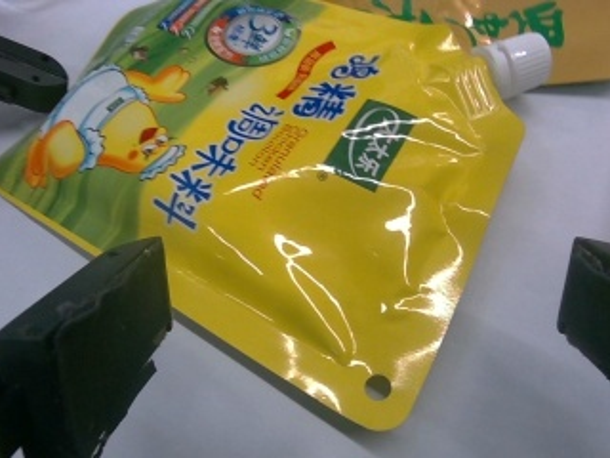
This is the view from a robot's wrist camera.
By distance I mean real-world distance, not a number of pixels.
- Give an estimate of the distance between the point at [376, 361] and the point at [142, 277]. Reply in plain English.
- The point at [376, 361] and the point at [142, 277] are 6.6 cm apart.
- Tell me which of the point at [363, 111] and the point at [506, 401] sits nearer to the lens. Reply in plain English.
- In the depth comparison of the point at [363, 111] and the point at [506, 401], the closer one is the point at [506, 401].
- The point at [142, 277] nearer to the lens than the point at [235, 317]?
- yes
